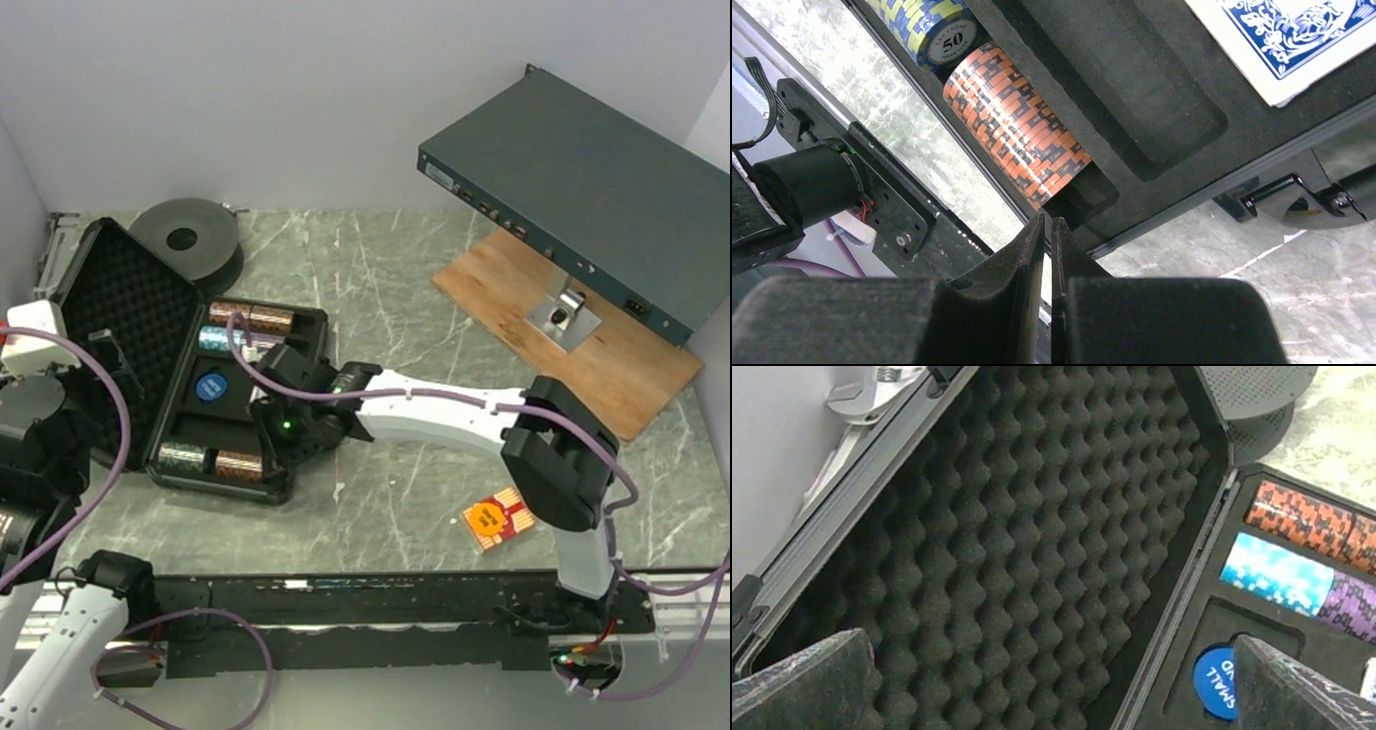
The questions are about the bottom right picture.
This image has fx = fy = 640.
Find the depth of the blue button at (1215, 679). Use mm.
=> ~407 millimetres
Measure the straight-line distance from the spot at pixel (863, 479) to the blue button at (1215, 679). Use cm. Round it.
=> ~26 centimetres
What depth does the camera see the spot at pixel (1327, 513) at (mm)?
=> ~433 millimetres
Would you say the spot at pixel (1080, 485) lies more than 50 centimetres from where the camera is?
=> No
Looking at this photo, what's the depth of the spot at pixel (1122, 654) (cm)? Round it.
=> ~40 centimetres
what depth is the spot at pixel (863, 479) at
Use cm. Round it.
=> ~26 centimetres
